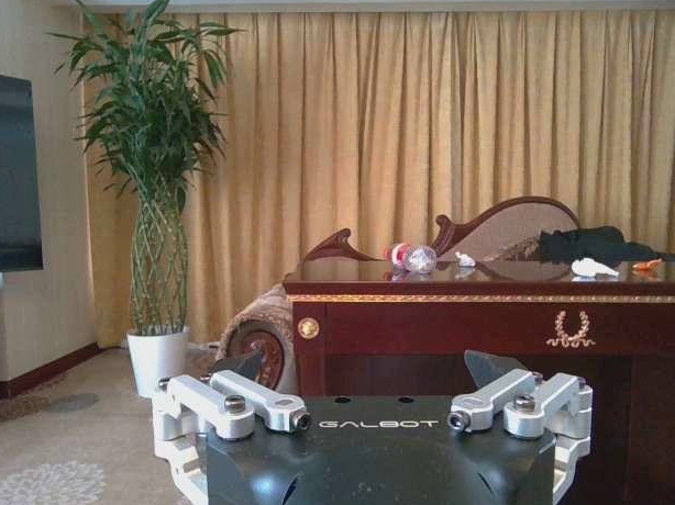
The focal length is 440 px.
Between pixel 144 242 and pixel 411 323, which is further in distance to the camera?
pixel 144 242

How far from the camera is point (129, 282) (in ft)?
9.881

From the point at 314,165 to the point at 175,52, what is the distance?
1.079 m

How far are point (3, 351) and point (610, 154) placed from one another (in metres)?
3.877

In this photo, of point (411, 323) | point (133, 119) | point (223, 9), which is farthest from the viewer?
point (223, 9)

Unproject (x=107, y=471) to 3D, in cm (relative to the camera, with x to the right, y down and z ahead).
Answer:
(-86.0, 82.1, 159.9)

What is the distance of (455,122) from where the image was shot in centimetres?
289.2

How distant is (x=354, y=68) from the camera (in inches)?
113.17

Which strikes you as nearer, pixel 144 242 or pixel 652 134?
pixel 144 242

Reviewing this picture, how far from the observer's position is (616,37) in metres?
2.876

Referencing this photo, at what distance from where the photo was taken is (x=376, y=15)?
2.872m

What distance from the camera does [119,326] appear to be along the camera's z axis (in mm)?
3023

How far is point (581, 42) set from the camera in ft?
9.405

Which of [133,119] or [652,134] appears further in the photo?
[652,134]

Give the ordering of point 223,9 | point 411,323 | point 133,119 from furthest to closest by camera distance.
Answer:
point 223,9, point 133,119, point 411,323

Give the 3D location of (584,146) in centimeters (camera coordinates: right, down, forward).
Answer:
(167.9, -72.1, 289.5)

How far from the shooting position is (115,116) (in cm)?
213.8

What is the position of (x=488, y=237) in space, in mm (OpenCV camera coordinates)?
(840, -82, 2373)

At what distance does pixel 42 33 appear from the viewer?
8.413 feet

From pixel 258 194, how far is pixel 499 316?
2.306m

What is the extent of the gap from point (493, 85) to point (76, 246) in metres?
2.961

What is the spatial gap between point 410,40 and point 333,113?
70.6 centimetres

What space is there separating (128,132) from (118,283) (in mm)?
1276
